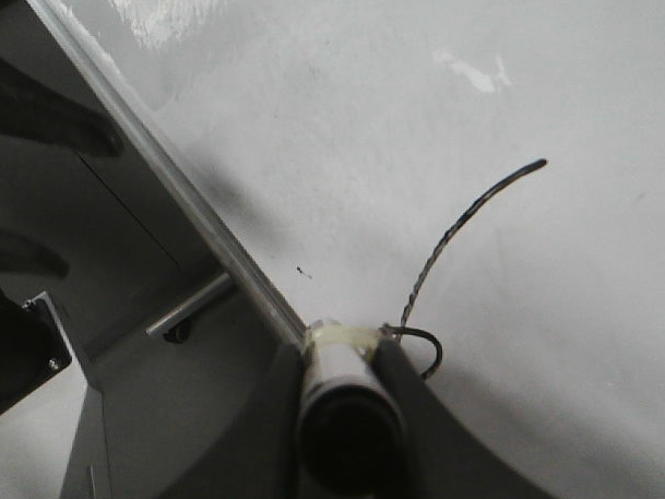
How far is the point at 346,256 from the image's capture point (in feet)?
0.76

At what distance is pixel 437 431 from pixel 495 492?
16 millimetres

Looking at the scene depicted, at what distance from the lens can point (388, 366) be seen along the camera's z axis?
0.10 metres

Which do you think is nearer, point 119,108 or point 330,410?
point 330,410

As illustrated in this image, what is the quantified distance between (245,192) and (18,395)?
0.27 m

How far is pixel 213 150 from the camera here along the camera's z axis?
0.31m

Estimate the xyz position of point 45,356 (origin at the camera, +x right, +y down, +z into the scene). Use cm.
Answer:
(-22.0, 8.2, 41.7)

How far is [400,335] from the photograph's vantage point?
0.705ft

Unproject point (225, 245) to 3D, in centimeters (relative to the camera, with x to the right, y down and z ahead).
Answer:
(-5.6, -0.2, 27.8)

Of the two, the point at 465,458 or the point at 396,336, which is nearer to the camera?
the point at 465,458

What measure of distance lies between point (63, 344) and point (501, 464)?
1.416ft

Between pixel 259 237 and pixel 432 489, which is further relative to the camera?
pixel 259 237

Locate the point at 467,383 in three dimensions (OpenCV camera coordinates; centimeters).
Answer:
(5.1, 5.0, 20.1)

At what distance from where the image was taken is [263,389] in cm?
9.2

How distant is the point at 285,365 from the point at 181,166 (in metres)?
0.25

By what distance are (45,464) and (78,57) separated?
0.31 meters

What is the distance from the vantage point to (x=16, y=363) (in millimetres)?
390

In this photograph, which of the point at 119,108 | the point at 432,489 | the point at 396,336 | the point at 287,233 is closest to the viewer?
the point at 432,489

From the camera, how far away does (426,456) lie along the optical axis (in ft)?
0.23

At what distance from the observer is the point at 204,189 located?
0.31 metres

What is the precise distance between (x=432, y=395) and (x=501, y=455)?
0.12 m

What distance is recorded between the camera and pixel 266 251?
26.5 centimetres

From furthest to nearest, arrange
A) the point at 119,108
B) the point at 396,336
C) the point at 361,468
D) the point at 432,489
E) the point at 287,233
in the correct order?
the point at 119,108 > the point at 287,233 > the point at 396,336 > the point at 361,468 > the point at 432,489
